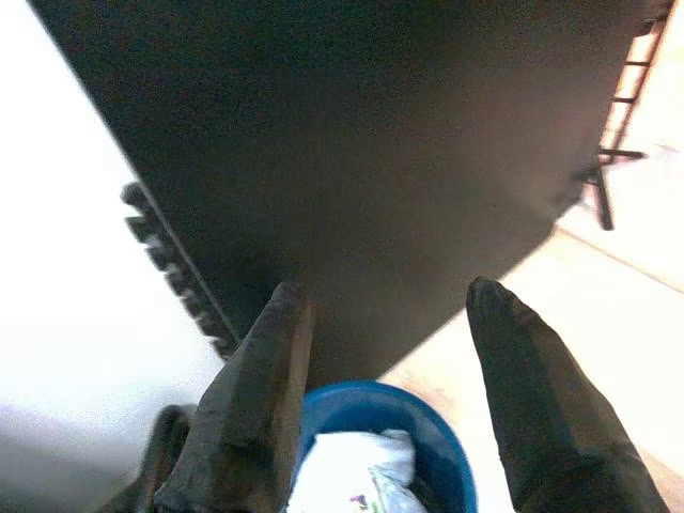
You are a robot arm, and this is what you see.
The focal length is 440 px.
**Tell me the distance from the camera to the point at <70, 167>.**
47.8 centimetres

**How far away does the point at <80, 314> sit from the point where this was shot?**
57.7 centimetres

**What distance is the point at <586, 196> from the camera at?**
114.7 centimetres

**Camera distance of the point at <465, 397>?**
84.8 centimetres

